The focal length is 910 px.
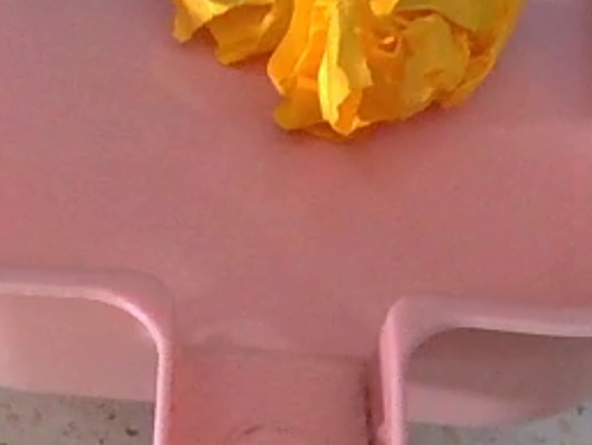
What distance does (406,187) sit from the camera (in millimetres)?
158

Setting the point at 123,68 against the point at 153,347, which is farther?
the point at 123,68

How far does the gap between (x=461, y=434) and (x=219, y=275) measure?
0.237 ft

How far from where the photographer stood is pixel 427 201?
157mm

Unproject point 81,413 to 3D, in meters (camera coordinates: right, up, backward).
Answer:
(-0.040, -0.036, -0.166)

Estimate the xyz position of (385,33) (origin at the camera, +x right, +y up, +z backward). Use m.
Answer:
(0.016, 0.033, -0.163)

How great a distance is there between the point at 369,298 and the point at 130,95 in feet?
0.180

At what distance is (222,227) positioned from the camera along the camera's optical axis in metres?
0.147

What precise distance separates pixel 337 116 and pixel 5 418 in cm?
8.1

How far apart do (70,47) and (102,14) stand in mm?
10

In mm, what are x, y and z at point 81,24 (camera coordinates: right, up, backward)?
(-39, 36, -165)

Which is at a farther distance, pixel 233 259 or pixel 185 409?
pixel 233 259

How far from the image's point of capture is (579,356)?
108mm

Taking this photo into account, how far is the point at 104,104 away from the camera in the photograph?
0.512 feet

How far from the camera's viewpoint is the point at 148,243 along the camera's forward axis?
0.468 ft

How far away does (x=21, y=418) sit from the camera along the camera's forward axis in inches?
6.40

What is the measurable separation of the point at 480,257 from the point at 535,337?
0.049 meters

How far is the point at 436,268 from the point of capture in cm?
14.9

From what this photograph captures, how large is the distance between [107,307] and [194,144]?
6.4 centimetres

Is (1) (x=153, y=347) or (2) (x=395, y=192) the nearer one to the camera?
(1) (x=153, y=347)

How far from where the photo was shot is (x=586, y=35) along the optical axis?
0.186 m
